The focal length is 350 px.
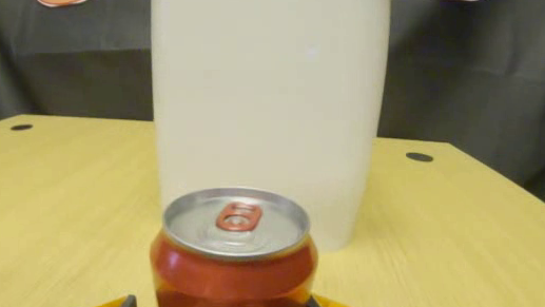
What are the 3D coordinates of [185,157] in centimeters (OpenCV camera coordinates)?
(-7.2, 0.4, 27.1)

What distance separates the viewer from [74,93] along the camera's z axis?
2.479 ft

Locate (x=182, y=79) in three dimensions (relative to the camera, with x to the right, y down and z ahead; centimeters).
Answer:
(-6.8, -6.5, 24.9)

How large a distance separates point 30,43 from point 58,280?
0.85 m

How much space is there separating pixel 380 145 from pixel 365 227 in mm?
392

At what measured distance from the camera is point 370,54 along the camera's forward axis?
238 millimetres

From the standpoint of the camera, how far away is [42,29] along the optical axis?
699mm

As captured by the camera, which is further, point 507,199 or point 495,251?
point 507,199

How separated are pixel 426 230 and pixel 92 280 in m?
0.33

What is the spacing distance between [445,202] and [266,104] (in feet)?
1.00

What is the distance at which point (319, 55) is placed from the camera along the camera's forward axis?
235 mm

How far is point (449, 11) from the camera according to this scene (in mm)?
627

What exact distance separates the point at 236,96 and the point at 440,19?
2.096 feet

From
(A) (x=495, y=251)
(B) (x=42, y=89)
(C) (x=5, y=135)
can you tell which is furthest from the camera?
(B) (x=42, y=89)

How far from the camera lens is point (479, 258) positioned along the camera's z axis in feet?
0.88

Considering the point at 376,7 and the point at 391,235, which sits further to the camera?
the point at 391,235

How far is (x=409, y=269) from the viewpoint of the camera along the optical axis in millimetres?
261

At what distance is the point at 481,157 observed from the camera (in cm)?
71.9

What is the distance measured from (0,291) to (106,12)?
771mm

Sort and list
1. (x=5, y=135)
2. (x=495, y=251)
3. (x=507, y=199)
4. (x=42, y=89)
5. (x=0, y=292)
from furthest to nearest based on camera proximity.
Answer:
(x=42, y=89), (x=5, y=135), (x=507, y=199), (x=495, y=251), (x=0, y=292)

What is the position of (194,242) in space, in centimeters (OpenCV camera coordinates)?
(-2.6, 3.4, 10.7)

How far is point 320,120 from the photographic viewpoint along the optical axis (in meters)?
0.25

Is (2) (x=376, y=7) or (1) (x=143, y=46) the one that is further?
(1) (x=143, y=46)
